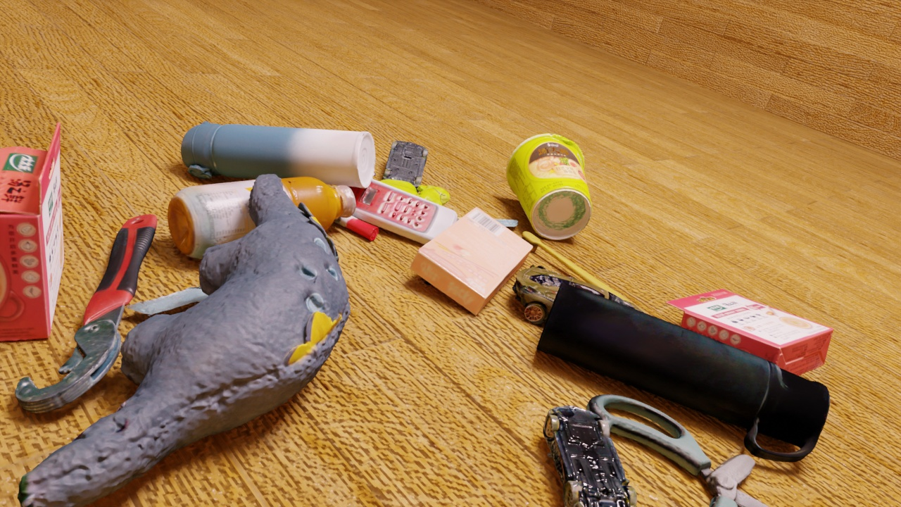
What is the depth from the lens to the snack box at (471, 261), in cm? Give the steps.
Opposite edges: (431, 239), (501, 288)
Physical size across the line of sight ≈ 9.2 cm
Size in the image = √((501 − 431)² + (288 − 239)²) = 85 px
Focal length ≈ 650 px
Depth = focal length × physical size / size in the image = 650 × 9.2 / 85 = 70.4 cm
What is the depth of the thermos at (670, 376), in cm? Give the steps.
Opposite edges: (548, 317), (820, 434)
Physical size across the line of sight ≈ 26.1 cm
Size in the image = √((820 − 548)² + (434 − 317)²) = 296 px
Depth = focal length × physical size / size in the image = 650 × 26.1 / 296 = 57.3 cm
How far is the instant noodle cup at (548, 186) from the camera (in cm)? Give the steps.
Opposite edges: (548, 133), (548, 239)
Physical size across the line of sight ≈ 14.1 cm
Size in the image = 239 − 133 = 106 px
Depth = focal length × physical size / size in the image = 650 × 14.1 / 106 = 86.5 cm
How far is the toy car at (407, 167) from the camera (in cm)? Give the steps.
Opposite edges: (412, 142), (399, 188)
Physical size across the line of sight ≈ 6.6 cm
Size in the image = √((412 − 399)² + (188 − 142)²) = 48 px
Depth = focal length × physical size / size in the image = 650 × 6.6 / 48 = 89.4 cm
